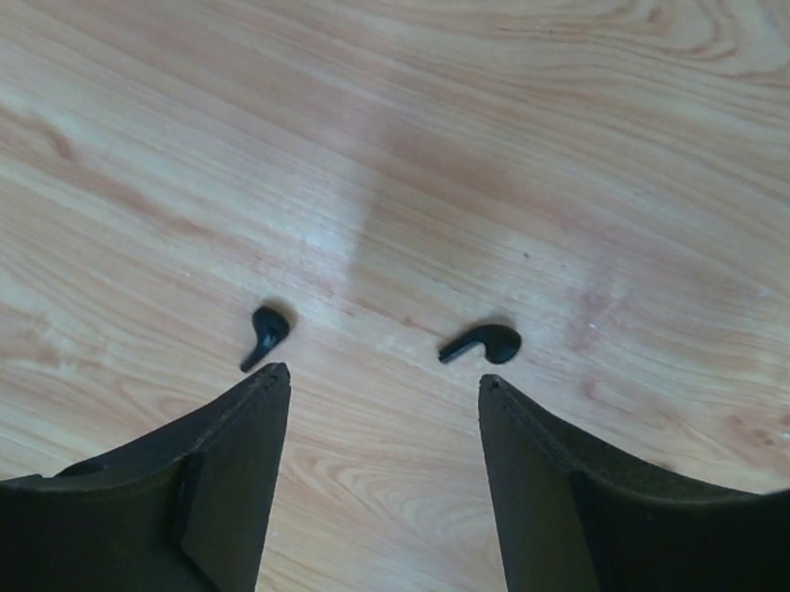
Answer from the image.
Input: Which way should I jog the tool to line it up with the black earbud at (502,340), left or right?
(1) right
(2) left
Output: 1
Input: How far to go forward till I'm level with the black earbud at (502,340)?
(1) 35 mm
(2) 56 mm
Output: 1
